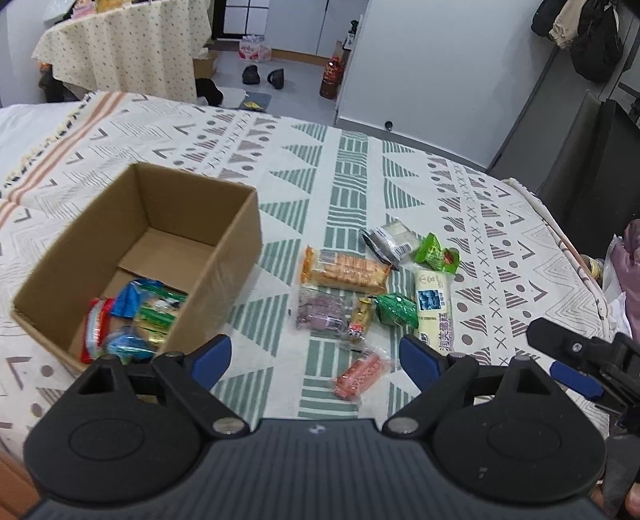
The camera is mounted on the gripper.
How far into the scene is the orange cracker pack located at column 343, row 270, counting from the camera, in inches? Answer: 12.9 inches
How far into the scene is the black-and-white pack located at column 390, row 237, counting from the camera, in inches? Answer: 14.2 inches
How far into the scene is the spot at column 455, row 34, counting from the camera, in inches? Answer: 37.7 inches
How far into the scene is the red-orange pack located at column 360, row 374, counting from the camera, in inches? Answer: 9.9 inches
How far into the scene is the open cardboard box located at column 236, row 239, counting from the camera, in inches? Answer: 9.2 inches
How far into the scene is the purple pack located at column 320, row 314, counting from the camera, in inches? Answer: 11.4 inches
